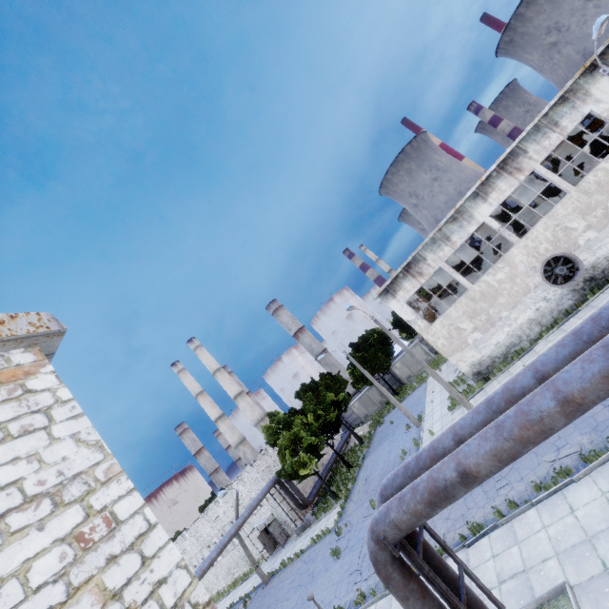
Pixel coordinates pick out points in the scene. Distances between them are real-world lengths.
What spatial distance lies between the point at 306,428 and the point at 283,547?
11.2 m

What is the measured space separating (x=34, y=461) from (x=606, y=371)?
7.21 metres

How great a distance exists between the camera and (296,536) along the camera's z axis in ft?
97.4

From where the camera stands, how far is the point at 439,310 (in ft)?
128

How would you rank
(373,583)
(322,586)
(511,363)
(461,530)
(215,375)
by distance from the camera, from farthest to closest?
(215,375), (511,363), (322,586), (373,583), (461,530)

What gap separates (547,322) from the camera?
795 inches

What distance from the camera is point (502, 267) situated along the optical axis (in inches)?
824

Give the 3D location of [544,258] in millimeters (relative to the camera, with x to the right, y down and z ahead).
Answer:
(15769, -3029, 19984)

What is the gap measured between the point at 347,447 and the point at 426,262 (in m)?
28.4

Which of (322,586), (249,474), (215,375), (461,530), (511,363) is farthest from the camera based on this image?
(215,375)

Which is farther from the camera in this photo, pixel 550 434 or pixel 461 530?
pixel 461 530

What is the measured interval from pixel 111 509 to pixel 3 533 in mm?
915

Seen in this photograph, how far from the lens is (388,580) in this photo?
561 centimetres

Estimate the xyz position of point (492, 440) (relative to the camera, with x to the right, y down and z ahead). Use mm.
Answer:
(2970, 2143, 4812)

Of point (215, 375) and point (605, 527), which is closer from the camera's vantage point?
point (605, 527)

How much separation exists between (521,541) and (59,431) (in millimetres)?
13126

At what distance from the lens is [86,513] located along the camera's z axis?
11.0 ft

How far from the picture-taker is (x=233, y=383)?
57.4 meters

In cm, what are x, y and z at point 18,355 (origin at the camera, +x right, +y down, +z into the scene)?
(-390, 69, 416)

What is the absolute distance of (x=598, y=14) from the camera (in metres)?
79.8

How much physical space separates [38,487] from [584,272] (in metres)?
26.3

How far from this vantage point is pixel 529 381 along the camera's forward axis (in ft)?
17.7

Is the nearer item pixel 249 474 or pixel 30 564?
pixel 30 564
